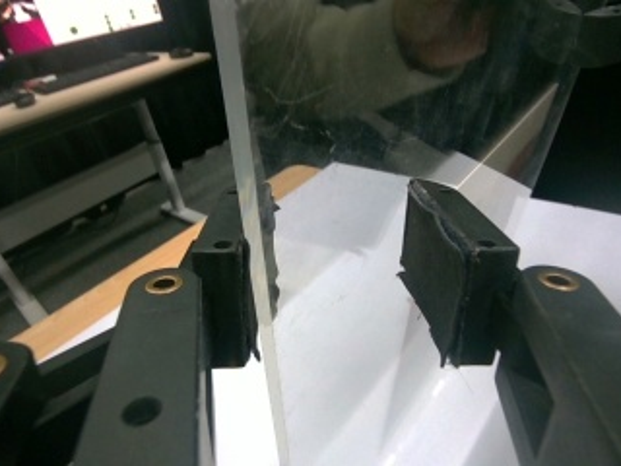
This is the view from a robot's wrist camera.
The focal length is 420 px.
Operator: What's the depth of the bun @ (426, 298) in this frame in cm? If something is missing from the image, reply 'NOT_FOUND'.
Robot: NOT_FOUND
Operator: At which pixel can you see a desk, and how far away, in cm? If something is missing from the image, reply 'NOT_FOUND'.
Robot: (43, 103), 123.8 cm
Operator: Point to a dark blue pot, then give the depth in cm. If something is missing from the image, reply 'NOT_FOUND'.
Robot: NOT_FOUND
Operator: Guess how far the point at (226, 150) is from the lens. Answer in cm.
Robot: 280.2 cm.
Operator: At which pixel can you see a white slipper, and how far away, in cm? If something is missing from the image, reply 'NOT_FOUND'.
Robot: NOT_FOUND
